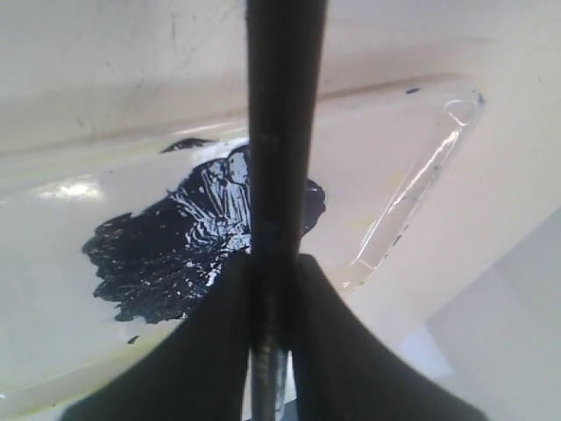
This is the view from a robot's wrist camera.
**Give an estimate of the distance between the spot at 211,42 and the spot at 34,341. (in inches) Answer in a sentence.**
The estimated distance from the spot at 34,341 to the spot at 211,42 is 5.9 inches.

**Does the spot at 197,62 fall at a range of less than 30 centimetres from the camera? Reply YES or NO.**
YES

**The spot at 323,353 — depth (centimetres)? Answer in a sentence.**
The spot at 323,353 is at a depth of 7.2 centimetres.

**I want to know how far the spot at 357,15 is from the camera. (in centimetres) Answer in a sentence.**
In this image, the depth of the spot at 357,15 is roughly 14.0 centimetres.

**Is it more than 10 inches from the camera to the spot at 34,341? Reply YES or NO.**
NO

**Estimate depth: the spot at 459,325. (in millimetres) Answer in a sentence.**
Relative to the camera, the spot at 459,325 sits at a depth of 593 millimetres.

